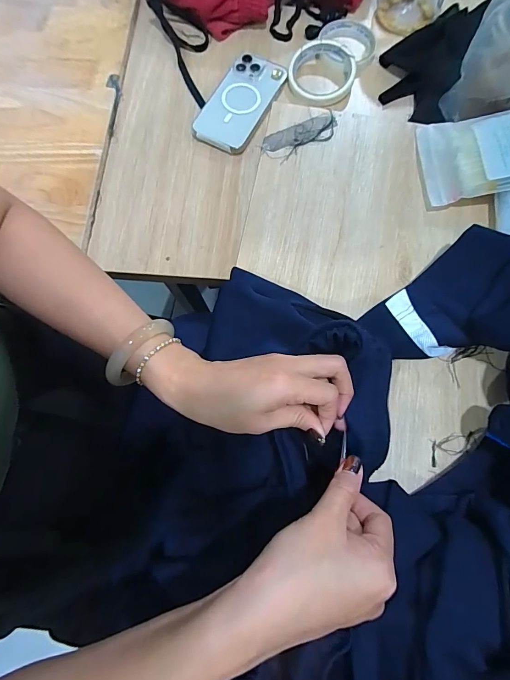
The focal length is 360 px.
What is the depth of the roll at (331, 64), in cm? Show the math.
Endpoints: (287, 73), (356, 73)
Physical size ~ 10.0 cm
Size in pixels = 356 - 287 = 69 px
Depth = focal length * physical size / size in pixels = 360 * 10.0 / 69 = 52.2 cm
